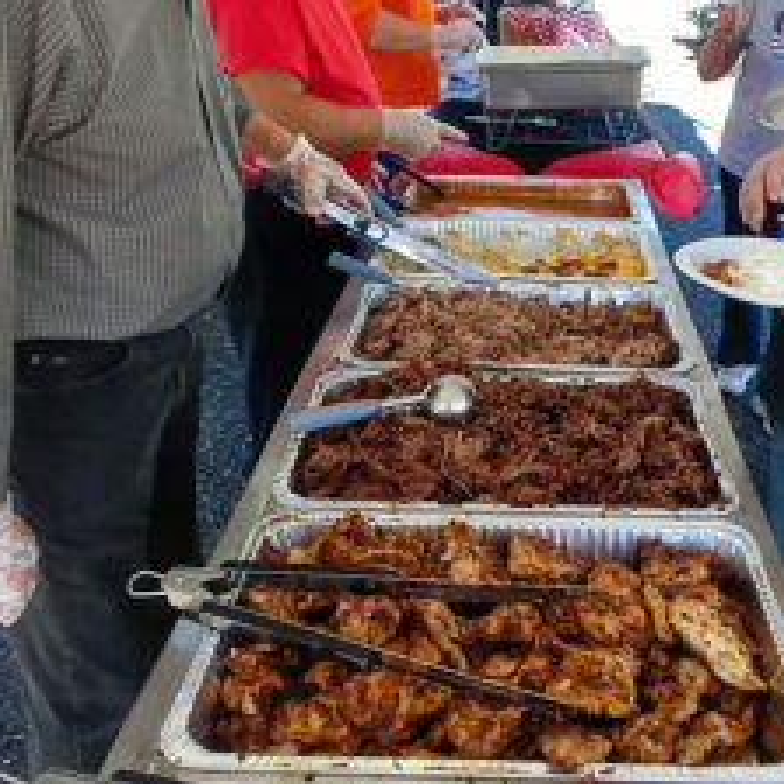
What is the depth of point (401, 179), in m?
3.84
